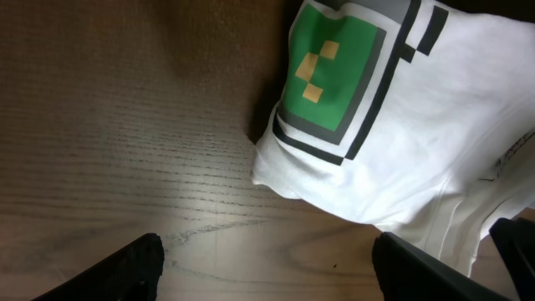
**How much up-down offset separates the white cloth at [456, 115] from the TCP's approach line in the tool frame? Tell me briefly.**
Estimate: 0.019 m up.

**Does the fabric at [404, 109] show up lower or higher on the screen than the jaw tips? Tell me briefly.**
In the picture, the fabric at [404, 109] appears higher than the jaw tips.

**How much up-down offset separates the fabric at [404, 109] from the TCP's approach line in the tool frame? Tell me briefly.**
Estimate: 0.025 m up.

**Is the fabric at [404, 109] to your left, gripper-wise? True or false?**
false

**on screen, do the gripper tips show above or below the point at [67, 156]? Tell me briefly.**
In the photo, the gripper tips are below the point at [67, 156].

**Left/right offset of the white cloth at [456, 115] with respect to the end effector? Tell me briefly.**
Probably 0.115 m right.

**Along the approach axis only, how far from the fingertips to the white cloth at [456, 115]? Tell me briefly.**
0.088 m along the approach axis.

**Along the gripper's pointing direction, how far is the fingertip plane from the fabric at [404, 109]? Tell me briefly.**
Roughly 0.081 m.

